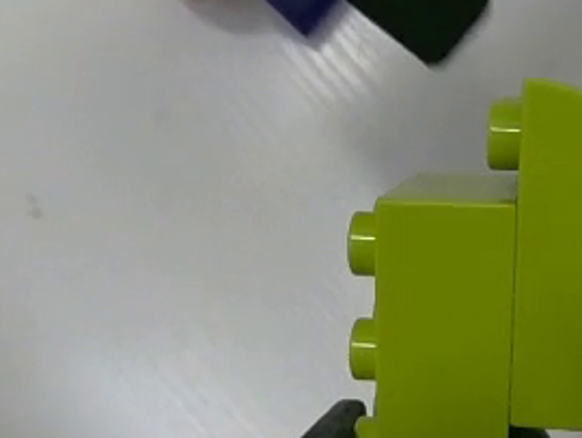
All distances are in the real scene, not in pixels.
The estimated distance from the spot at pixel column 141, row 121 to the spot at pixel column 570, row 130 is 10 in.
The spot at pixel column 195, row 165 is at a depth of 13 in.
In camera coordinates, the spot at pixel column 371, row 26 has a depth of 13 in.
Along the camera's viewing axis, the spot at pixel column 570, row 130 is 4 in out.
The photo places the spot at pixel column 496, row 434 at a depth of 4 in.
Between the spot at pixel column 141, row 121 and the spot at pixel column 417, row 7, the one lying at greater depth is the spot at pixel column 141, row 121.
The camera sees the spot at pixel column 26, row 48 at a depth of 14 in.
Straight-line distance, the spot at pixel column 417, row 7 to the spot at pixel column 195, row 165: 9 in.
